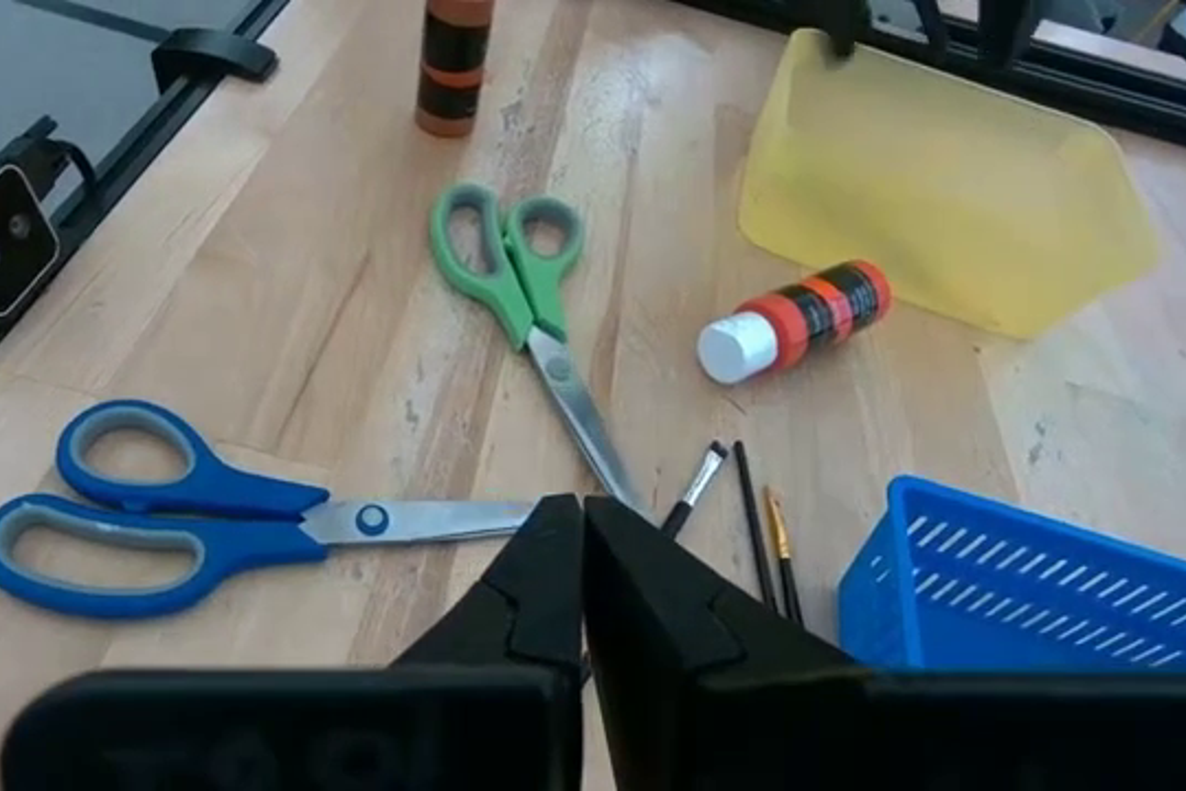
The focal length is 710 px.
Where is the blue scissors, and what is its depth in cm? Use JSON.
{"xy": [295, 524], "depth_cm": 23.3}
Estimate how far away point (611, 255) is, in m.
0.35
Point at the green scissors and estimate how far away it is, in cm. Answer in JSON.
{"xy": [515, 286], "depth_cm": 31.2}
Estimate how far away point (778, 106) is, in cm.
35.0
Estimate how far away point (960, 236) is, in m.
0.34
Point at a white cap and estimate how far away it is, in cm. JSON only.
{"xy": [739, 350], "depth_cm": 29.5}
